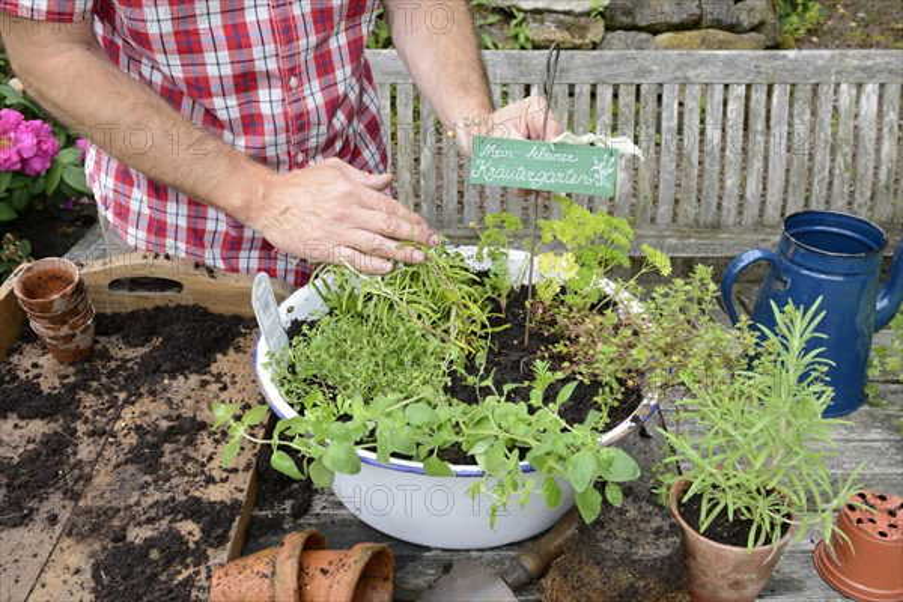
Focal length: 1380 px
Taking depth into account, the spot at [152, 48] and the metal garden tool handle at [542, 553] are 0.69 metres apart.
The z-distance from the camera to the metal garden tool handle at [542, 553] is 1.21 metres.
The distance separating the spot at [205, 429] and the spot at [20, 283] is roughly 0.27 metres.
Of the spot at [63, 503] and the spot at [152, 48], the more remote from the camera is the spot at [152, 48].
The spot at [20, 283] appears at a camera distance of 1.43 metres.
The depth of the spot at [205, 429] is 1.34 metres.
